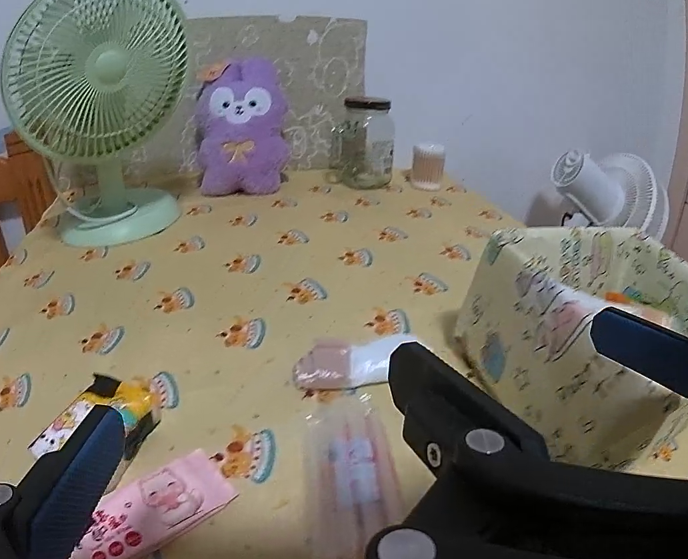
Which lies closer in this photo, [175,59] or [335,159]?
[175,59]

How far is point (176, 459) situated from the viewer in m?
0.206

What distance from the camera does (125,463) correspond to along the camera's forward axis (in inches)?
7.57

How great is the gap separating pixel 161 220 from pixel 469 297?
390mm

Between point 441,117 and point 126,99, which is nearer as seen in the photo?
point 126,99

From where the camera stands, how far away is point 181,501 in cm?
17.4

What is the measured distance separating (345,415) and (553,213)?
0.913 m

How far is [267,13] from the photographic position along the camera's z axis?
1.862 feet

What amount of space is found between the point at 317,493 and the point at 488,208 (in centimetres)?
53.0

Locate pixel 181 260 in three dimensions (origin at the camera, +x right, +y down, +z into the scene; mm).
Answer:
(-172, -21, 413)

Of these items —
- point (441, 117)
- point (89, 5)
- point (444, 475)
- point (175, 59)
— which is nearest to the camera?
point (444, 475)

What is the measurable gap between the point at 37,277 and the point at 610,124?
4.049ft

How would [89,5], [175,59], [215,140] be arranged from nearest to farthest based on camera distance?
[89,5] < [175,59] < [215,140]

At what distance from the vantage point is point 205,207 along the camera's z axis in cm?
55.2

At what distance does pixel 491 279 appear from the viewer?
26.0 cm

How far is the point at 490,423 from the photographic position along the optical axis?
2.92 inches

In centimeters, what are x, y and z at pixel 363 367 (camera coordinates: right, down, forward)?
(1.3, 5.9, 27.0)

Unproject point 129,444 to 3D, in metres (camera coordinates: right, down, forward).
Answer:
(-0.118, 0.093, 0.194)

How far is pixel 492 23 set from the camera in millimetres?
672

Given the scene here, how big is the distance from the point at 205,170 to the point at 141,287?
278 mm

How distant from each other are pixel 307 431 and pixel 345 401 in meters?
0.036

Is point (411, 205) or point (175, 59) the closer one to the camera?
point (175, 59)

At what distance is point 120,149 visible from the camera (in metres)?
0.394
